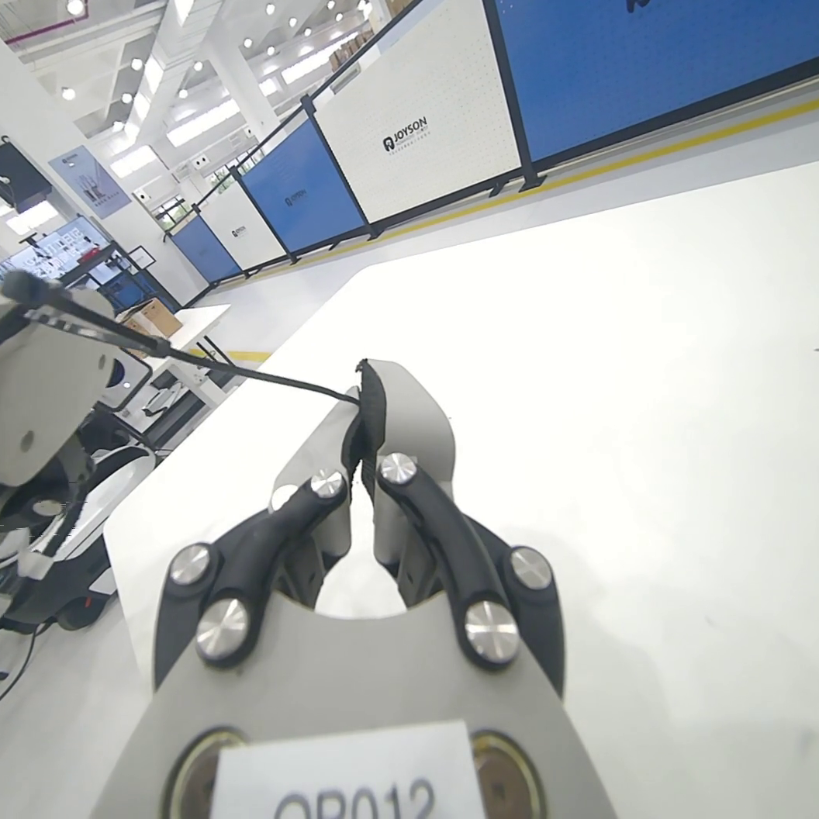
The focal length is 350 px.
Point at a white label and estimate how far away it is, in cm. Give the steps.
Location: (416, 772)
Opposite edges: (217, 770), (474, 770)
Size in pixels = 474 - 217 = 257 px
True size: about 3.3 cm
Depth = focal length * true size / size in pixels = 350 * 3.3 / 257 = 4.5 cm
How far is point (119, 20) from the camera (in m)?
3.86
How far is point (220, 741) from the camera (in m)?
0.05
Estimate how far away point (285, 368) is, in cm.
50.4
